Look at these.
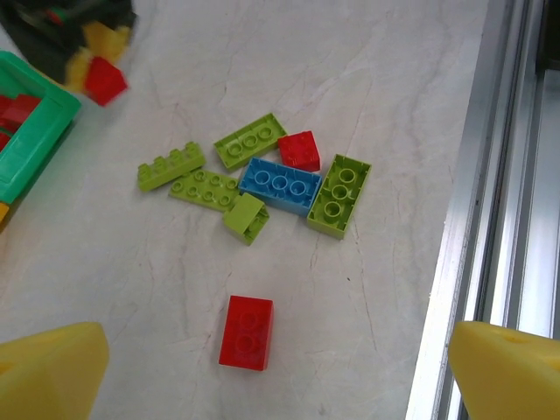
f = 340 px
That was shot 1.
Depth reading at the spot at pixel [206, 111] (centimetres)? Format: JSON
{"estimate_cm": 35.3}
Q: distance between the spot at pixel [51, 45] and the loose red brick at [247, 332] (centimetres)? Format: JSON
{"estimate_cm": 24.3}
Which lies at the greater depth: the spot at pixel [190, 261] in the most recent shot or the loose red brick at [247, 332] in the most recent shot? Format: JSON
{"estimate": "spot at pixel [190, 261] in the most recent shot"}
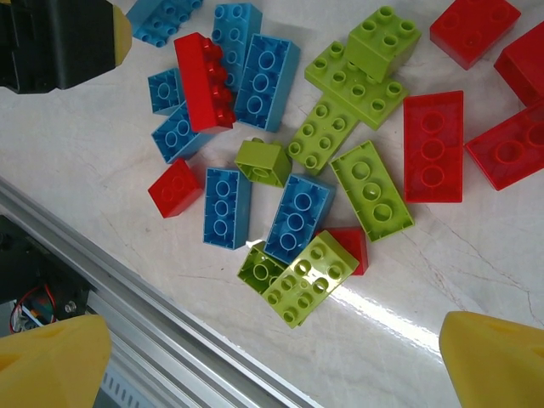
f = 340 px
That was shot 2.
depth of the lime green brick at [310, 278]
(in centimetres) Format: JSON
{"estimate_cm": 21.7}
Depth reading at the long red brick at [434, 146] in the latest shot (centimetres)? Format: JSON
{"estimate_cm": 19.7}
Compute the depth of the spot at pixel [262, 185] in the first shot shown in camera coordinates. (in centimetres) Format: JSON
{"estimate_cm": 28.9}
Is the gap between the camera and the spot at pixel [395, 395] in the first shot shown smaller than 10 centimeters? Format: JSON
{"estimate": false}
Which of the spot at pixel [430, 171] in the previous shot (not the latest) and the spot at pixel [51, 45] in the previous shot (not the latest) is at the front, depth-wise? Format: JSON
{"estimate": "spot at pixel [51, 45] in the previous shot (not the latest)"}
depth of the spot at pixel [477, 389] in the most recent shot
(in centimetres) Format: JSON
{"estimate_cm": 7.8}
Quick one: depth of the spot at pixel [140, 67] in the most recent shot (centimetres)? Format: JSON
{"estimate_cm": 32.0}
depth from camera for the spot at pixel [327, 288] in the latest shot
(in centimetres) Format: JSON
{"estimate_cm": 21.3}
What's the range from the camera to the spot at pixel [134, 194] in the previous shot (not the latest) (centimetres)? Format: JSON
{"estimate_cm": 32.6}
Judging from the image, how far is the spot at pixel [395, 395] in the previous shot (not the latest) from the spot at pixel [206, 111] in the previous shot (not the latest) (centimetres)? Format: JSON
{"estimate_cm": 30.1}
